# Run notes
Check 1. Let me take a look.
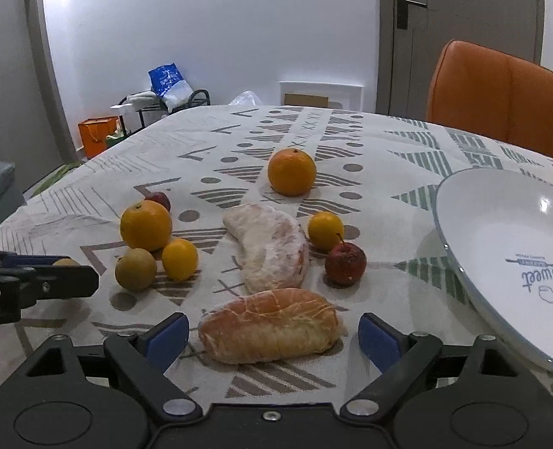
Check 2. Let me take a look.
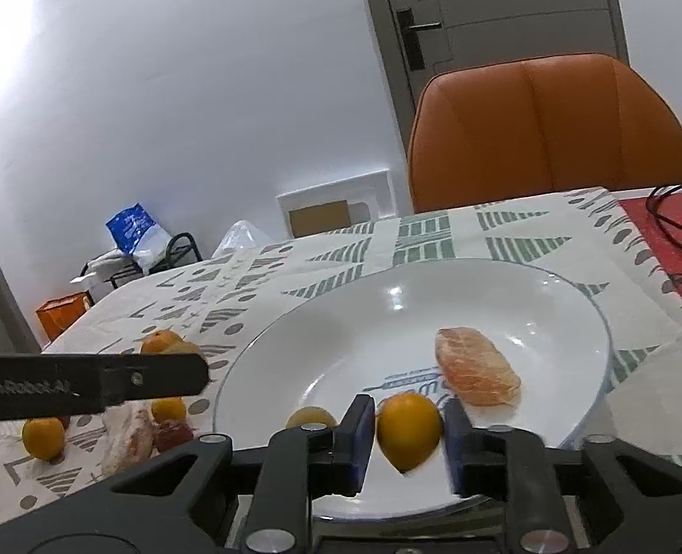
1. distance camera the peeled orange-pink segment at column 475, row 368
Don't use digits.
nine inches
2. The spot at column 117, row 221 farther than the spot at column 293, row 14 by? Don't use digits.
thirteen inches
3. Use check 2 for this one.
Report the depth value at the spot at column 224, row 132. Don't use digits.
seventy-one inches
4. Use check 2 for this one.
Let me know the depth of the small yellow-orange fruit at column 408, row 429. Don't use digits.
five inches
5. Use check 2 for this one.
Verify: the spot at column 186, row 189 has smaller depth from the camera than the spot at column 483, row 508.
no
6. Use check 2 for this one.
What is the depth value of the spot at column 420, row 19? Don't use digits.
fifty-eight inches
